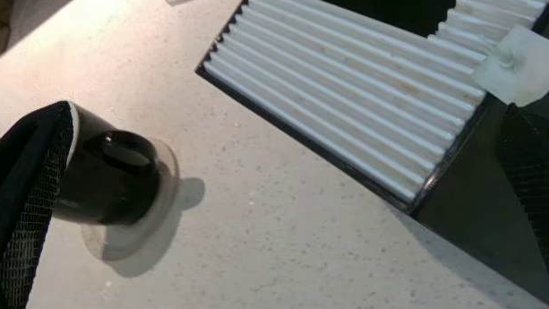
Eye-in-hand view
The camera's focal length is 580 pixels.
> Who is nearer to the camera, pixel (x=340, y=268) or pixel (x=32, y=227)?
Pixel (x=32, y=227), I think.
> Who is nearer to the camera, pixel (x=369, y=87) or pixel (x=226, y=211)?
Pixel (x=369, y=87), I think.
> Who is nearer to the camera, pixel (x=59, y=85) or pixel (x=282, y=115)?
Pixel (x=282, y=115), I think.
